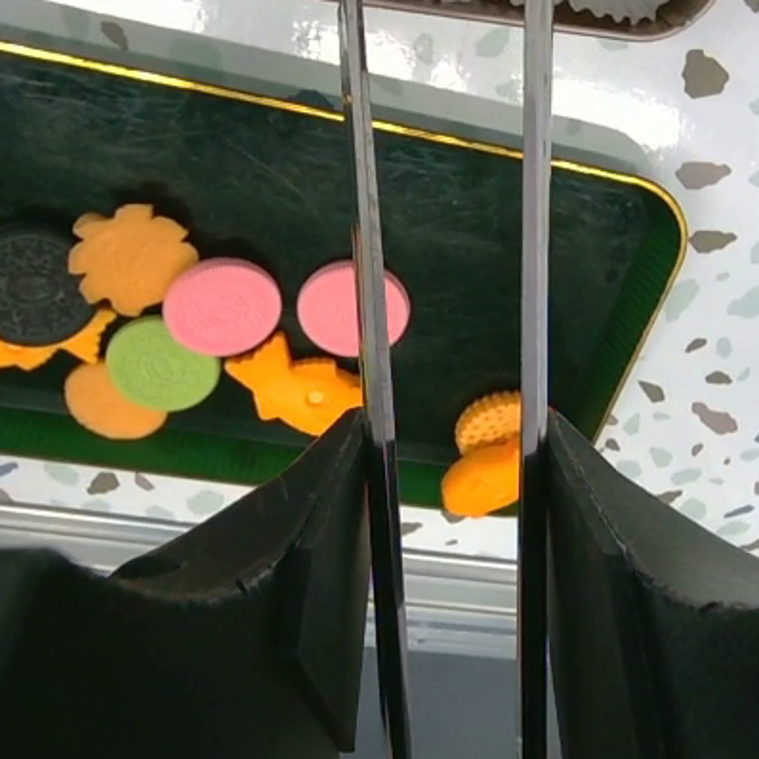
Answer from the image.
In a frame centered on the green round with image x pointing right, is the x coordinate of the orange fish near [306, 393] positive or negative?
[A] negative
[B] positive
[B]

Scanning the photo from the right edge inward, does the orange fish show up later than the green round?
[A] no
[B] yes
[A]

